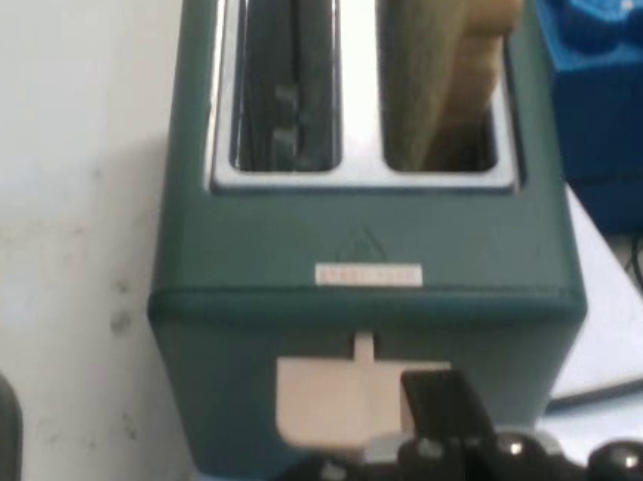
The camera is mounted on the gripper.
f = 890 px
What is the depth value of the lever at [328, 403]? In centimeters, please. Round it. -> around 25 cm
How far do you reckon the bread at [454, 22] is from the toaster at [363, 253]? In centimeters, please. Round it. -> around 8 cm
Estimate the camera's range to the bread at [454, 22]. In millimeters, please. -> around 279 mm
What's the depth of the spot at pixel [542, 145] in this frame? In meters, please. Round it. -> around 0.28 m
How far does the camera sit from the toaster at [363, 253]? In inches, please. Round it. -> around 10 in
